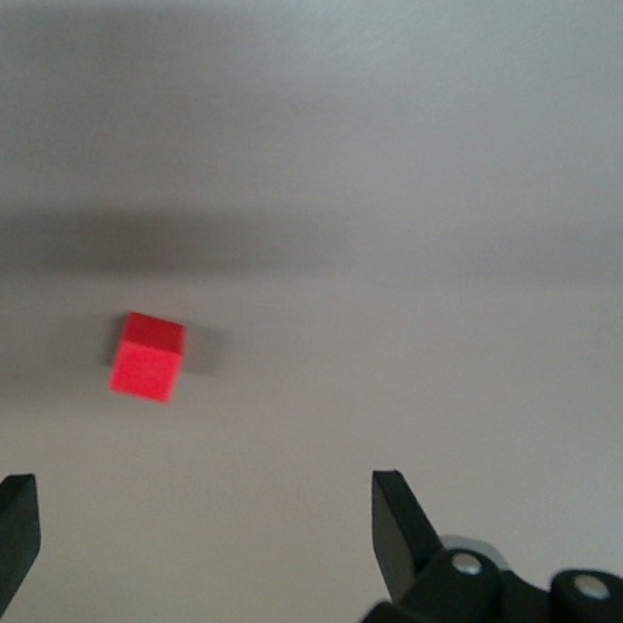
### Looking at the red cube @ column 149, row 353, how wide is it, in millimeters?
36 mm

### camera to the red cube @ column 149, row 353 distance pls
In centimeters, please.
31.6 cm

